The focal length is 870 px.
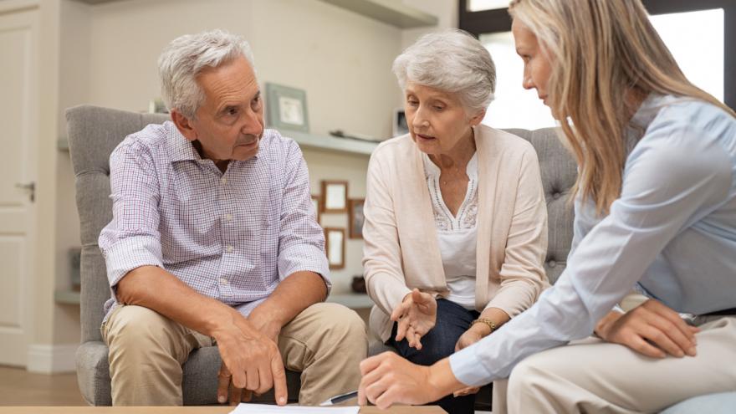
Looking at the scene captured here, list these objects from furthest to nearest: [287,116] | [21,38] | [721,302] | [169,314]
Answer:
[21,38] > [287,116] > [169,314] > [721,302]

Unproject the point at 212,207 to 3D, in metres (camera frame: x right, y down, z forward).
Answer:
(-0.39, 0.00, 2.14)

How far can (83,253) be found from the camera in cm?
221

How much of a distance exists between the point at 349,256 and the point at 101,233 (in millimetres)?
3167

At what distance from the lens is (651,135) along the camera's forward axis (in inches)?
49.6

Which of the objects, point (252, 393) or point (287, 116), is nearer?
point (252, 393)

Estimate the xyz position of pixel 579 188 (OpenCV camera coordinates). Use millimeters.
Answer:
(353, -31, 1446)

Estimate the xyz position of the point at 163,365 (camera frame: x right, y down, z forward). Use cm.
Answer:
(-43, 34, 183)

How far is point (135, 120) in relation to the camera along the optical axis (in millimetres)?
2350

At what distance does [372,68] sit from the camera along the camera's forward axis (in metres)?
5.45

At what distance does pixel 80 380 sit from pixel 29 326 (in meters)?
3.45

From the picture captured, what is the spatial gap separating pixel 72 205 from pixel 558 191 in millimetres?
3569

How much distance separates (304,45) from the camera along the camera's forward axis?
488 centimetres

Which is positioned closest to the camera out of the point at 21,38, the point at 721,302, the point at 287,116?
the point at 721,302

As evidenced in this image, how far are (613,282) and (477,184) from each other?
0.89 m

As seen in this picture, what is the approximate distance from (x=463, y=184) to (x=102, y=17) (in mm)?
3703

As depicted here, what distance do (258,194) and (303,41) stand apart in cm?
283

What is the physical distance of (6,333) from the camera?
5332 mm

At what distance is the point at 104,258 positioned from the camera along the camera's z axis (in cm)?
216

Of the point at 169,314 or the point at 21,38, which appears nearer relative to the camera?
the point at 169,314

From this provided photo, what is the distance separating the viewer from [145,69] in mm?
4918

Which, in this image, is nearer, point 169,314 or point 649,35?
point 649,35

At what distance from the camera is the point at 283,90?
4.60 meters
